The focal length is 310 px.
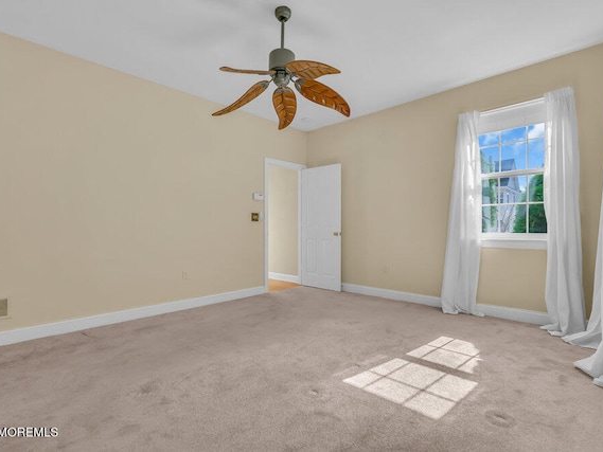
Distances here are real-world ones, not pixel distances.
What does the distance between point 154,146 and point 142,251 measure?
129cm

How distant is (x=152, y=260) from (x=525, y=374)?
3792 millimetres

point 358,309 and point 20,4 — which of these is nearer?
point 20,4

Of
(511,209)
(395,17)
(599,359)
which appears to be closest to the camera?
(599,359)

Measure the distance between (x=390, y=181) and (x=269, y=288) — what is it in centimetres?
272

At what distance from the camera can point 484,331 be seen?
3.22 meters

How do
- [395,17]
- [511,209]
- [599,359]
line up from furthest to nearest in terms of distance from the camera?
[511,209] > [395,17] > [599,359]

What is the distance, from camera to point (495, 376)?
7.40 feet

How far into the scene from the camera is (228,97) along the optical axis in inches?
166

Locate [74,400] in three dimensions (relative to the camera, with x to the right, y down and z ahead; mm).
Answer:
(-1383, 1065, 1837)

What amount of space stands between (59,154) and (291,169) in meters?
3.68

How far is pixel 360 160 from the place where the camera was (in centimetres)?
509

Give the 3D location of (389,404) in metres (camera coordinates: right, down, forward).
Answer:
(0.52, 1.07, 1.86)

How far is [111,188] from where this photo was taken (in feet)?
11.1

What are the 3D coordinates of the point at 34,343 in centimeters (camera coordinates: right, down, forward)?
(-244, 107, 274)

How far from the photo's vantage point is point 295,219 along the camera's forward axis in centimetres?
613

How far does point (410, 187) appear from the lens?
14.8ft

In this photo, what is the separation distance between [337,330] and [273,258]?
3466 mm

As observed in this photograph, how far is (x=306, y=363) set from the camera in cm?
241

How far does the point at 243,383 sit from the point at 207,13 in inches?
115

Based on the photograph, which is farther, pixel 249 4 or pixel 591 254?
pixel 591 254

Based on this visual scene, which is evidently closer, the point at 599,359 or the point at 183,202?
the point at 599,359

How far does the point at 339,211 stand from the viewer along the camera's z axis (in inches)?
206
